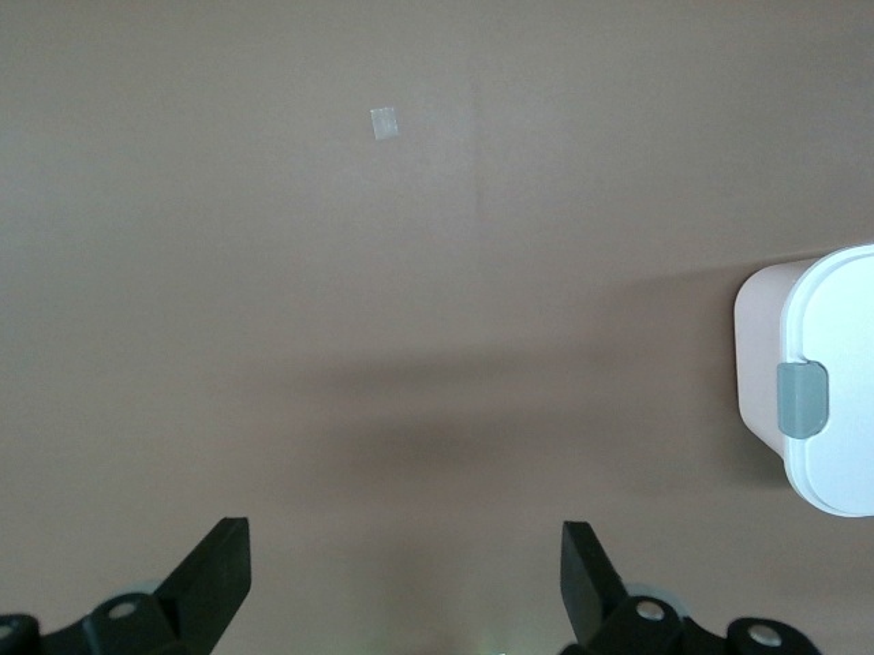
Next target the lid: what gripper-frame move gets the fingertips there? Move the gripper 331 millimetres to the right, 4 millimetres up and 274 millimetres forward.
